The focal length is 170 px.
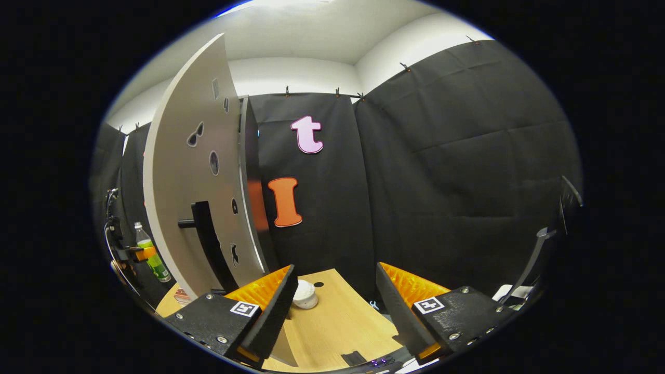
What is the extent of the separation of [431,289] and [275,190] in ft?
3.342

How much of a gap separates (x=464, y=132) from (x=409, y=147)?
1.165 ft

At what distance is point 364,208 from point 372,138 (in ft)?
1.875

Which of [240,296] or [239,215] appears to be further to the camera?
[239,215]

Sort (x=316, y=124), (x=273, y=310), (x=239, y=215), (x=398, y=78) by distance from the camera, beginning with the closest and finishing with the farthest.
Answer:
1. (x=273, y=310)
2. (x=239, y=215)
3. (x=398, y=78)
4. (x=316, y=124)

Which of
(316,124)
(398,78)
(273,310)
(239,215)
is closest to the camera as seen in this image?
(273,310)

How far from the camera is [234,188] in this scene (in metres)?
0.364

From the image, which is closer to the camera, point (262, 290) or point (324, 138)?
point (262, 290)

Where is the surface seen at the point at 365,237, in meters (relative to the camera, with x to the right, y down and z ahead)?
(0.237, 0.395, 1.185)

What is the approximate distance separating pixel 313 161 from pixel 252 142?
0.559 metres

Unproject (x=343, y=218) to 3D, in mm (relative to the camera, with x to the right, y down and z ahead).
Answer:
(69, 221, 1142)

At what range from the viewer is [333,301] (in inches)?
24.41

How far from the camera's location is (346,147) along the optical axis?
1.173 m

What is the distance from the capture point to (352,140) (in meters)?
1.186

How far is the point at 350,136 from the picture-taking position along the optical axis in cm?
118.5

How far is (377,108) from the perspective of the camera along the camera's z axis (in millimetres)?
1022

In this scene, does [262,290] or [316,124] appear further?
[316,124]

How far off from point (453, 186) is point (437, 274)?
1.775ft

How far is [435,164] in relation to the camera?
27.67 inches

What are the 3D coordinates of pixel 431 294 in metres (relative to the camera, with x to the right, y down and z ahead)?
(0.065, 0.077, 0.076)

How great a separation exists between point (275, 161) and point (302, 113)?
46.9 centimetres

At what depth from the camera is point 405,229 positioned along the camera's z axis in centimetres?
92.2

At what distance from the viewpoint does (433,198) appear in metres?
0.739
